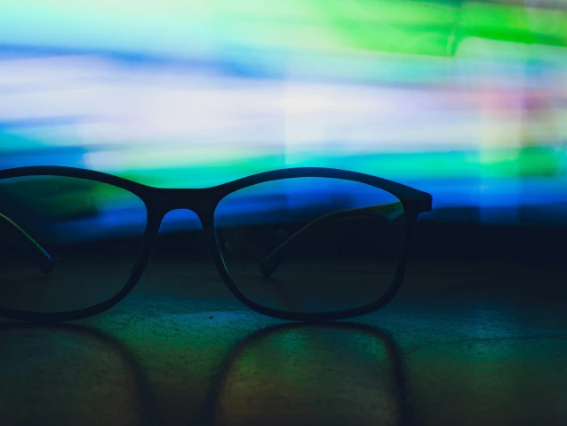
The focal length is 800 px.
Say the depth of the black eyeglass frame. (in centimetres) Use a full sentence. From where the picture was taken, the black eyeglass frame is about 21.7cm away.
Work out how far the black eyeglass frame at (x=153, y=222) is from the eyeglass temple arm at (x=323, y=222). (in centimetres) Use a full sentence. The eyeglass temple arm at (x=323, y=222) lies at a distance from the black eyeglass frame at (x=153, y=222) of about 6.4cm.
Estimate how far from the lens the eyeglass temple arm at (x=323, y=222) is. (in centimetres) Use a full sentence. The image puts the eyeglass temple arm at (x=323, y=222) at a depth of 25.4cm.
